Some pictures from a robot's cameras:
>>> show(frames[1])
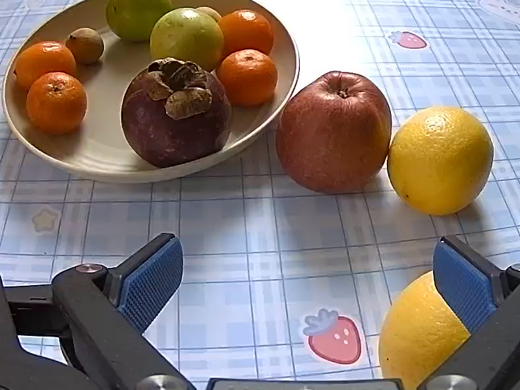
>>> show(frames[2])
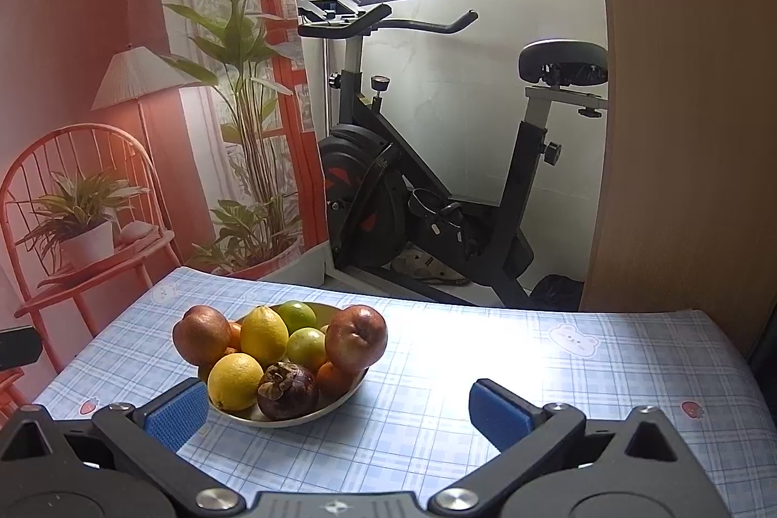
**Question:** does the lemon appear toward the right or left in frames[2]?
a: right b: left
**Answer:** b

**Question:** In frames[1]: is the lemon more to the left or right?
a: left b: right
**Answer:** b

